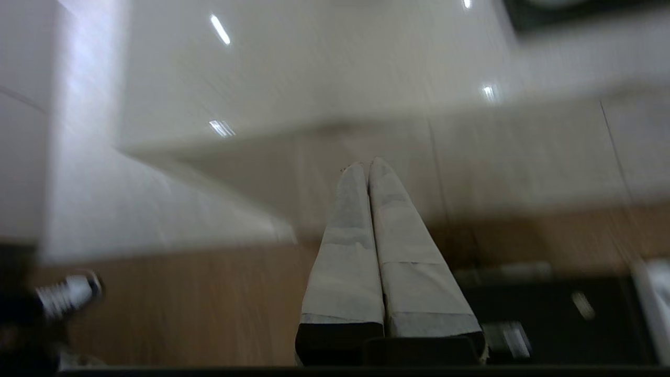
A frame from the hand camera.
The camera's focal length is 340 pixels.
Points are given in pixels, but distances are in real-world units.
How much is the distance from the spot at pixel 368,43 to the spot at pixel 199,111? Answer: Straight line: 205 mm.
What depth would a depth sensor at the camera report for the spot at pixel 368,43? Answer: Maybe 380 mm.
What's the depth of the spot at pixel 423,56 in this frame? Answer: It's 372 mm away.
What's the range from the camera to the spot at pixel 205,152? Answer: Depth: 414 mm.
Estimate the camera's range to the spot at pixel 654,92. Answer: It's 370 mm away.
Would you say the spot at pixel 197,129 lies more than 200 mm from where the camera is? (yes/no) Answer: yes
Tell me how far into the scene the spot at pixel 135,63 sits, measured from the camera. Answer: Looks like 397 mm.
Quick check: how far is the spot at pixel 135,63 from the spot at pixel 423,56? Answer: About 334 mm apart.
